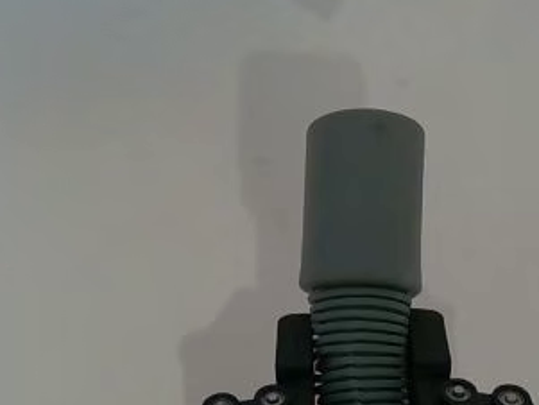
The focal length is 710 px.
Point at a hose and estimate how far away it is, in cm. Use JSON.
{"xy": [366, 210], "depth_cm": 16.2}
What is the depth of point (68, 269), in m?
0.246
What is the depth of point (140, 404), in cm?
23.8
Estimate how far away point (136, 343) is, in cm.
24.4
